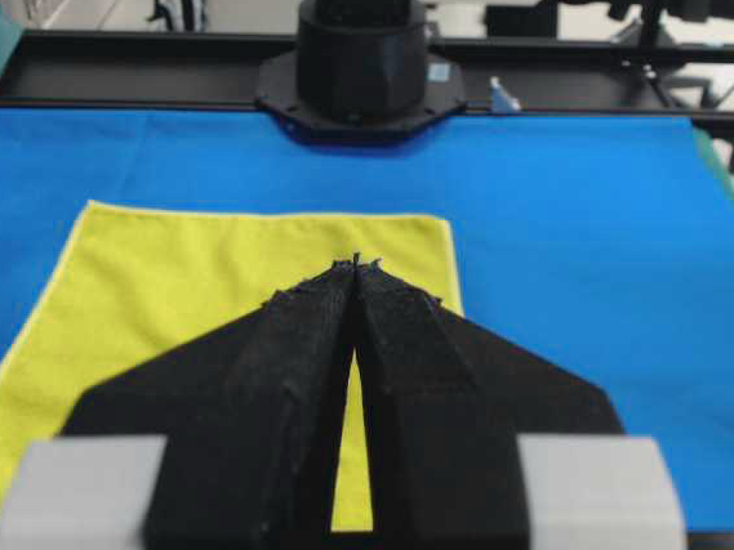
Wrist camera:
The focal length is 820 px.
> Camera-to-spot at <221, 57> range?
0.849 m
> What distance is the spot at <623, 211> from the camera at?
0.667 m
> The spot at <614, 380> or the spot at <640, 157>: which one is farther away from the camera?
the spot at <640, 157>
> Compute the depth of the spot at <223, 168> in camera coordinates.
0.692 m
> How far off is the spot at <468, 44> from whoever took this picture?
0.870 m
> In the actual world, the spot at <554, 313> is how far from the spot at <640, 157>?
0.225 m
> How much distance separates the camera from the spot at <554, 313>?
0.579 m
